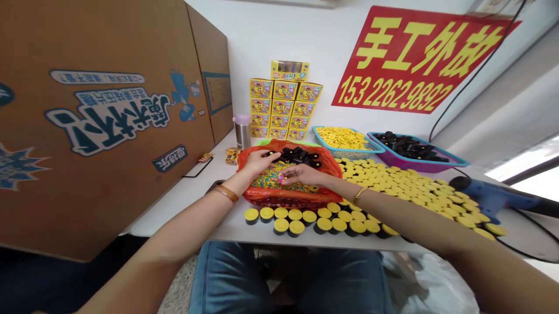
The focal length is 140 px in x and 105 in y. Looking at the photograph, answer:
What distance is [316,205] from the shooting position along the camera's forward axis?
338 mm

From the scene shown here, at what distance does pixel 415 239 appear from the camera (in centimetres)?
21.5

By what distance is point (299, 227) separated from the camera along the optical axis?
29.2cm

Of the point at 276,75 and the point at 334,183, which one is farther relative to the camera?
the point at 276,75

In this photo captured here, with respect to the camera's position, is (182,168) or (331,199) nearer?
(331,199)

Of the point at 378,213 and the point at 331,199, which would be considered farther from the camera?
the point at 331,199

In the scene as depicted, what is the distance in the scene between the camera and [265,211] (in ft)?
1.047

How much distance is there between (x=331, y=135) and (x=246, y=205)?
0.578 m

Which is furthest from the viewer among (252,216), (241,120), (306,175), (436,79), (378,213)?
(436,79)

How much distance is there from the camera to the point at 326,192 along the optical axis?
1.122ft

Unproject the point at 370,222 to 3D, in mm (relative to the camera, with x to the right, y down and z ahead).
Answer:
(218, 197, 316)

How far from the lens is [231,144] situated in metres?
0.695

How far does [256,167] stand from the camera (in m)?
0.330

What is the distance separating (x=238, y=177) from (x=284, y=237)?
0.211 meters

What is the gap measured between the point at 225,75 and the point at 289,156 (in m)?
0.634

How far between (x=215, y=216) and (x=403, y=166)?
708 mm

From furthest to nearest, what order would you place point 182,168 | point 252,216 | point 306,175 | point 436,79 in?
point 436,79, point 182,168, point 306,175, point 252,216

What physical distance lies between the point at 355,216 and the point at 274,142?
16.31 inches

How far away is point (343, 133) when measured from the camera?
2.369 feet

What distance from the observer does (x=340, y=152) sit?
24.06 inches

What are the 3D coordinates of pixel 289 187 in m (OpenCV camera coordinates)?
(0.044, 0.125, 0.432)

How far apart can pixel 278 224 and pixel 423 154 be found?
80.5cm

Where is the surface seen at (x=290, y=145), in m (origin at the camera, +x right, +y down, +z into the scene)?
(0.065, -0.071, 0.591)
